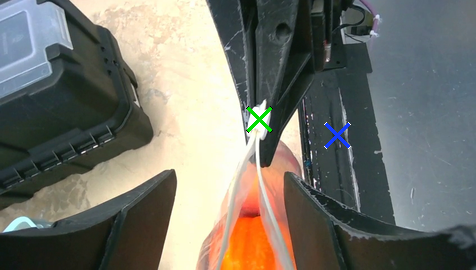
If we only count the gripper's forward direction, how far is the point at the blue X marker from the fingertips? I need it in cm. 18.9cm in the pointing direction.
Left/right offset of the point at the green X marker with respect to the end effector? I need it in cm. About 1.8cm right, I think.
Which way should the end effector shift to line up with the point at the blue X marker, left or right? Right, I think.
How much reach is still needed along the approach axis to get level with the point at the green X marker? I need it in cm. Something like 2.0cm.
